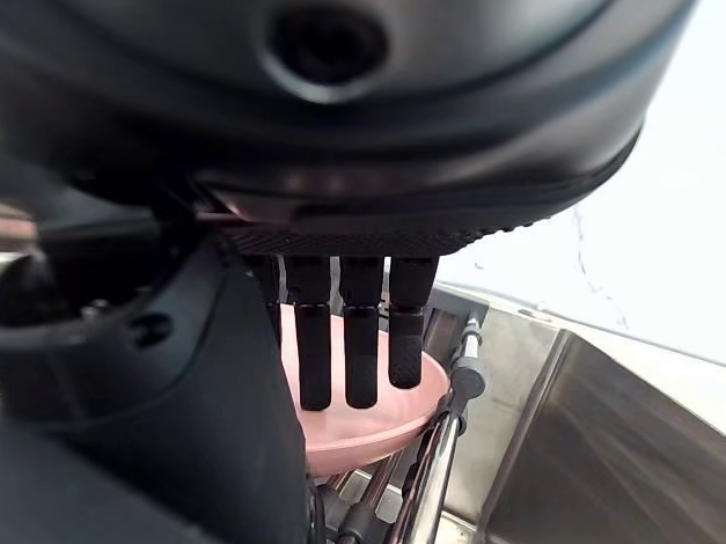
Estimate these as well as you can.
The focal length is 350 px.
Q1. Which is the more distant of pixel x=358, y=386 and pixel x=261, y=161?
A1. pixel x=358, y=386

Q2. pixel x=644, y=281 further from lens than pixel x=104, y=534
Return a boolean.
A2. true

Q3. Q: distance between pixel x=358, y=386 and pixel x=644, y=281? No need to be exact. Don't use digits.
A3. sixteen inches

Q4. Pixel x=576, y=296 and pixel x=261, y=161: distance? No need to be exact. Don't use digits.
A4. nineteen inches

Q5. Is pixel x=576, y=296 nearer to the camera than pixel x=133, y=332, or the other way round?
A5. pixel x=133, y=332

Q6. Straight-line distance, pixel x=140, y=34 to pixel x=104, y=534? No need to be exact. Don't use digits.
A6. two inches

